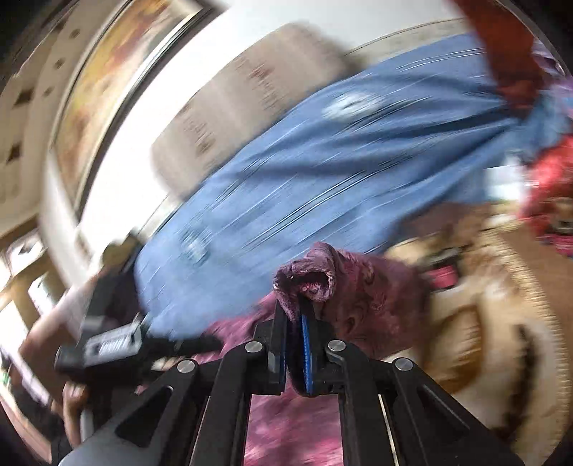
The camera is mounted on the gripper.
| the surface at (182, 144) z-depth (millimetres) | 643 |
| the surface at (245, 92) z-depth (millimetres) | 538 |
| farther one between the surface at (445, 256) and the surface at (419, 209) | surface at (419, 209) |
| camera proximity the surface at (202, 192) vs the surface at (383, 381) | surface at (383, 381) |
